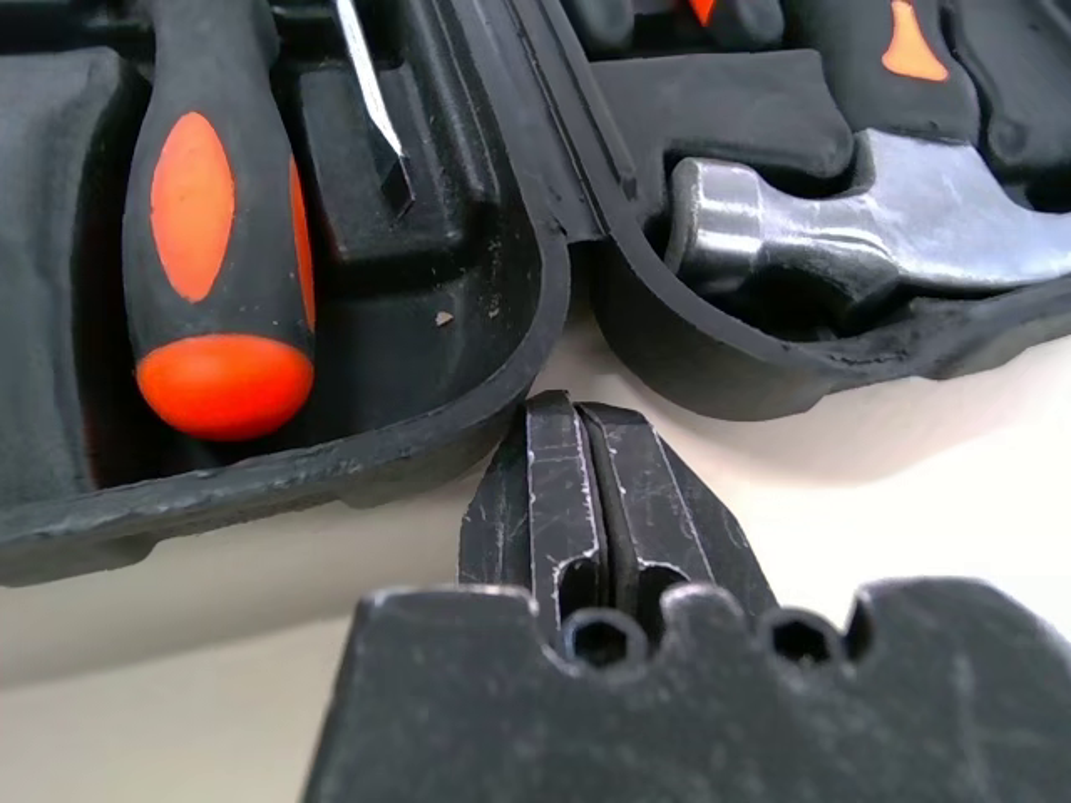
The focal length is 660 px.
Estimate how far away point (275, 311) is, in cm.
9.2
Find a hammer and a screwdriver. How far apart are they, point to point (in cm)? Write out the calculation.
Hammer: at (924, 221), depth ≈ 11.7 cm
Screwdriver: at (218, 255), depth ≈ 9.1 cm
Offset across the image ≈ 11.3 cm
Depth offset = 11.7 - 9.1 = 2.6 cm
Distance = sqrt(offset across the image^2 + depth offset^2) = sqrt(11.3^2 + 2.6^2) = 11.6 cm
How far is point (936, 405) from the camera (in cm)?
12.9
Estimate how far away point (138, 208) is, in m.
0.09
